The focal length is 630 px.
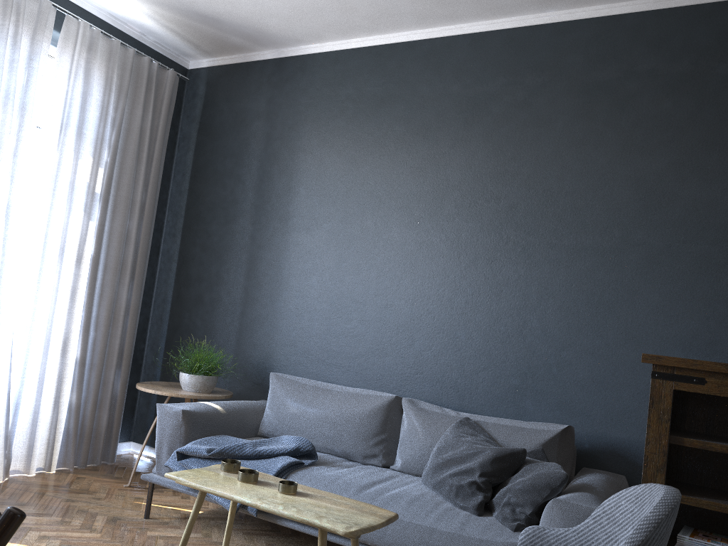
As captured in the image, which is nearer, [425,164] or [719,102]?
[719,102]

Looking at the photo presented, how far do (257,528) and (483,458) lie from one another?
1391 mm

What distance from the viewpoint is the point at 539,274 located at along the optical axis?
11.1 ft

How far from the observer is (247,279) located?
171 inches

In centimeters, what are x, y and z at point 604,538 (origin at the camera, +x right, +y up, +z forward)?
(70, -74, 182)

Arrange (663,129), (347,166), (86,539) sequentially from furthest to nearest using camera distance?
(347,166) > (663,129) > (86,539)

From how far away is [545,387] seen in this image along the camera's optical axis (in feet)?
10.8

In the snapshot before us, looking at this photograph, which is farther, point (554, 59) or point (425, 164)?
point (425, 164)

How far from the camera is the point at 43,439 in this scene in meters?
3.88

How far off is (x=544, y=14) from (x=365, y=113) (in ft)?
3.95

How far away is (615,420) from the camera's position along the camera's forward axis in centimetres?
310

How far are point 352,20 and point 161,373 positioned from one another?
278cm

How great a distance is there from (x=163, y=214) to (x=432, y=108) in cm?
223

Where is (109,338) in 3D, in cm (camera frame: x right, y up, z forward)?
(-170, -37, 423)

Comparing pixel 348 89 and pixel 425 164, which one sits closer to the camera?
pixel 425 164

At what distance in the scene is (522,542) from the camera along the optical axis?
6.51 ft

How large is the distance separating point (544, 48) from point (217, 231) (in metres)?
2.48

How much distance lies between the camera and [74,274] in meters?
3.97

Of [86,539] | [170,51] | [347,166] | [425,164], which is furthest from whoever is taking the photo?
[170,51]

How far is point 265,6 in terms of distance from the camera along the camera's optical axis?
12.6 ft

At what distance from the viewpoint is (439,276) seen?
12.0 ft

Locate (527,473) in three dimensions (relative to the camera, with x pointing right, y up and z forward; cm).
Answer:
(67, -78, 259)

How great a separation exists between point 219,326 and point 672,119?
306cm
